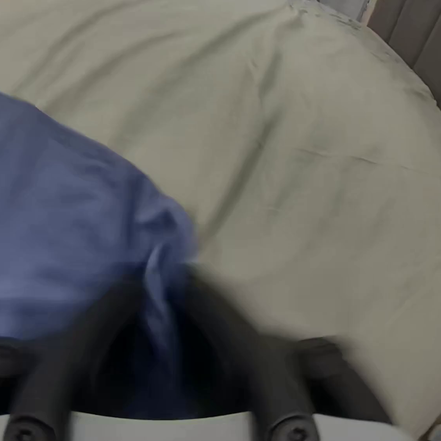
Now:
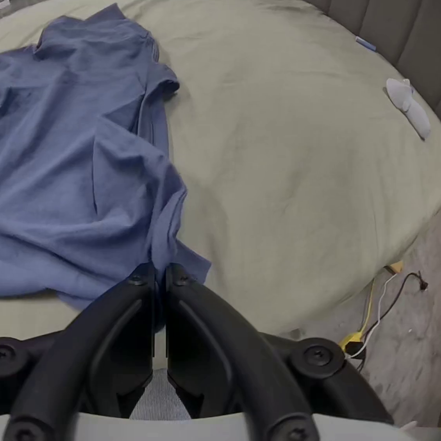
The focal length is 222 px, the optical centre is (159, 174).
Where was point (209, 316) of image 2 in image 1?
on the gripper
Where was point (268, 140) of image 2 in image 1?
out of view
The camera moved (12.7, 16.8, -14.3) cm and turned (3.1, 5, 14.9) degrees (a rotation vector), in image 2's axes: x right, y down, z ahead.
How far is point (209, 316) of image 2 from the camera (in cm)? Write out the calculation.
In image 1: it moves with the camera, so can't triangulate
Depth by eye ~ 6.4 cm
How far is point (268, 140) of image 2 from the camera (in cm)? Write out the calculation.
In image 1: out of view, so can't triangulate
Depth by eye ~ 19.2 cm
